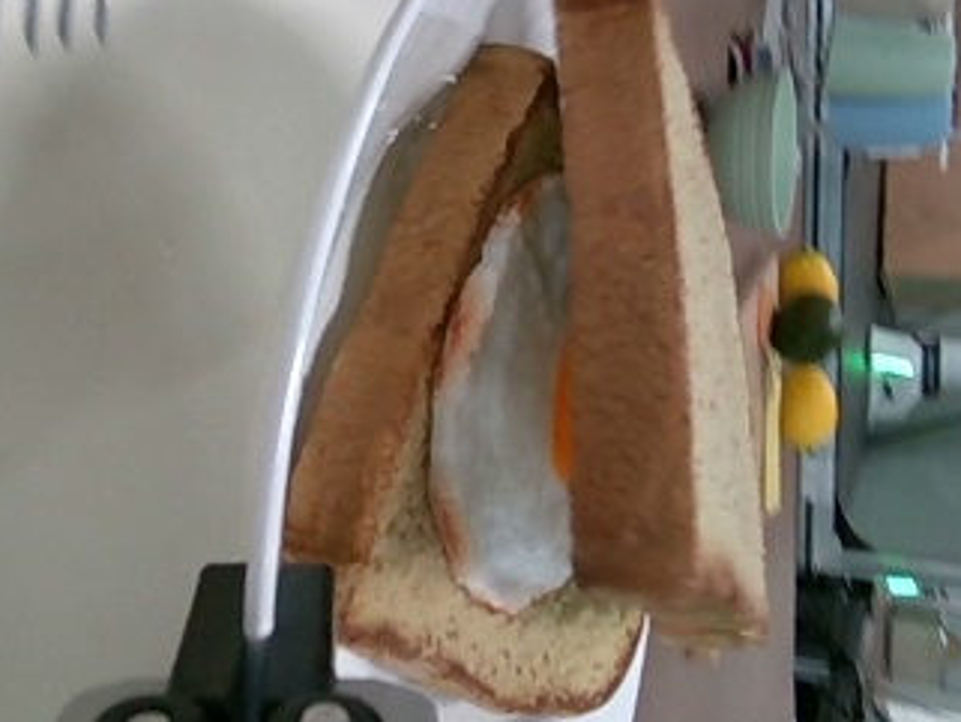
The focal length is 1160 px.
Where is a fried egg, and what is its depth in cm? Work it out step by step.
Position in the image: (501, 420)
Endpoints: (499, 214), (499, 609)
Span in pixels = 609 - 214 = 395 px
Physical span ≈ 6.8 cm
Depth = focal length * physical span / span in pixels = 1160 * 6.8 / 395 = 20.0 cm
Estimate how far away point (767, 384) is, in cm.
104.4
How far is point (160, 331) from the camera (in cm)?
27.4
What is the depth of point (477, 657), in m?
0.202
